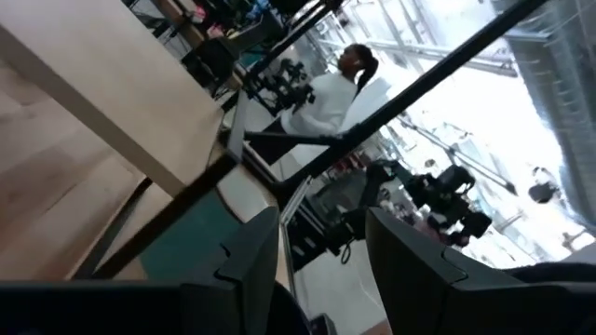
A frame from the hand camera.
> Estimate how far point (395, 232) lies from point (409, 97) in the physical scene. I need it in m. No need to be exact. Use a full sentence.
A string stretched from point (409, 97) to point (395, 232) would measure 0.73 meters.
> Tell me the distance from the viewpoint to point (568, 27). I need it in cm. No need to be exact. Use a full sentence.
Seen from the camera, point (568, 27) lies at a depth of 212 centimeters.
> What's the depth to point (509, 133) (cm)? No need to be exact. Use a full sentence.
Seen from the camera, point (509, 133) lies at a depth of 358 centimeters.
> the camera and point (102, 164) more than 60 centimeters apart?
No.
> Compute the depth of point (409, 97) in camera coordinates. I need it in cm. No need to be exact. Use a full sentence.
Looking through the camera, point (409, 97) is about 74 centimeters away.
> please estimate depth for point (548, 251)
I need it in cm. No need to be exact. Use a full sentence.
Point (548, 251) is at a depth of 379 centimeters.
